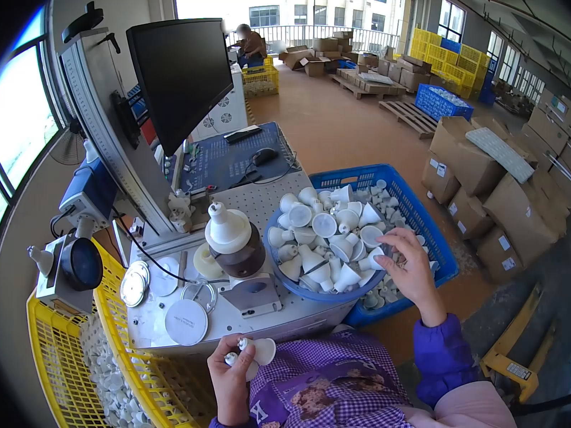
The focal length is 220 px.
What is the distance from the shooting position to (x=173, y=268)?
54.8cm

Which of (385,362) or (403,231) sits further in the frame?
(385,362)

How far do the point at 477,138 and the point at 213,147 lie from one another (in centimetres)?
176.9

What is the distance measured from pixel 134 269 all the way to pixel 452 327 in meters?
0.804

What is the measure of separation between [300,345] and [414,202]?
0.745m

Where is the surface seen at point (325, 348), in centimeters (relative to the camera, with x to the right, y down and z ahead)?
(11.9, 42.5, 59.0)

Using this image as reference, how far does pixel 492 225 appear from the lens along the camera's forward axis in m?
1.084

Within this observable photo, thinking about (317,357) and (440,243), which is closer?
(317,357)

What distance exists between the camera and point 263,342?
302 millimetres

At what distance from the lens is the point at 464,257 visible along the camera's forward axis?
1356 mm

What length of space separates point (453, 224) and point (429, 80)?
15.967 feet

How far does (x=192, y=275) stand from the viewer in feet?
1.768

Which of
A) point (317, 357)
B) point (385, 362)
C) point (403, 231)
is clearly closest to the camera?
point (403, 231)

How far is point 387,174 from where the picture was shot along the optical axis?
3.170 feet

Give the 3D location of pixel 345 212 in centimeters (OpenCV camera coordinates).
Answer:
(12.2, -0.3, 43.4)

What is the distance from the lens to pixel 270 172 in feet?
2.567

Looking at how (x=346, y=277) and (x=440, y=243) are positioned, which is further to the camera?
(x=440, y=243)

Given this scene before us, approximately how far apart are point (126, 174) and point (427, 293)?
61.8 centimetres

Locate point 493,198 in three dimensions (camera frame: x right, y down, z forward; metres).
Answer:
(1.470, -0.126, 1.027)

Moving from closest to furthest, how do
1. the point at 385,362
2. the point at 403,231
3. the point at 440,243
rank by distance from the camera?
the point at 403,231, the point at 385,362, the point at 440,243

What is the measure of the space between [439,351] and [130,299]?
0.760 m

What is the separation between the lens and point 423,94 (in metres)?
2.945

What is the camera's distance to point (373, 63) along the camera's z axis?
523.7 centimetres
